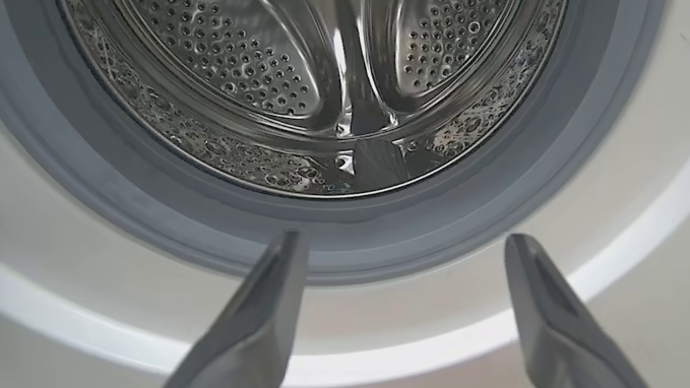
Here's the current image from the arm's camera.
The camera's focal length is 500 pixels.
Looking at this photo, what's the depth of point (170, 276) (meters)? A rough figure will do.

about 0.31m

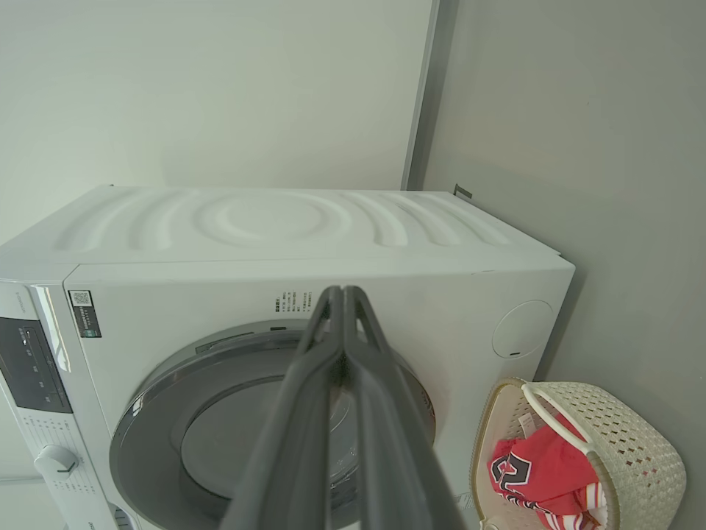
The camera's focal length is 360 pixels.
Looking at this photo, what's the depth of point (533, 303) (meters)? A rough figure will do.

about 0.41m

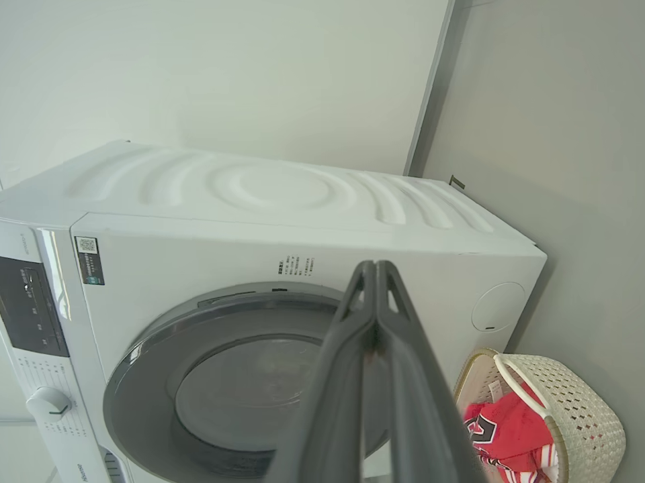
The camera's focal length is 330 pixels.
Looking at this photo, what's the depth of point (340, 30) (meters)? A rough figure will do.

about 0.59m

